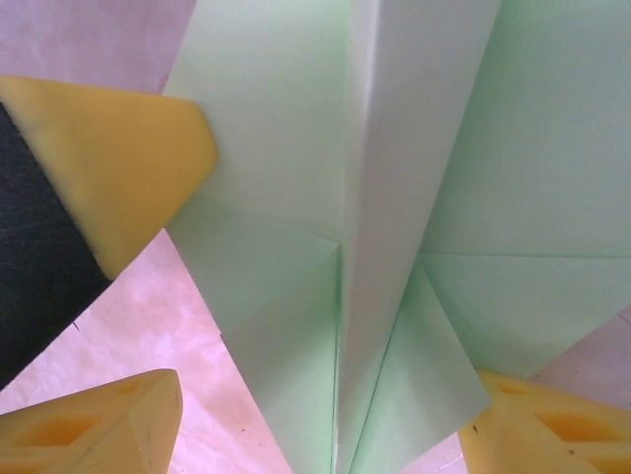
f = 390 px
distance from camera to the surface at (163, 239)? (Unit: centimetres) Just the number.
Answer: 15.1
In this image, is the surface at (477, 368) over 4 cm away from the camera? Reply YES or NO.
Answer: YES
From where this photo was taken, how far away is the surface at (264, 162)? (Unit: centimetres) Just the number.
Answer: 9.3
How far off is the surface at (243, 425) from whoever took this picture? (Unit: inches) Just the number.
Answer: 5.8
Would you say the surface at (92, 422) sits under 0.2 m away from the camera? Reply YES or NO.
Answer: YES
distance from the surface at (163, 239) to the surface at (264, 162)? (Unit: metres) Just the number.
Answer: 0.077
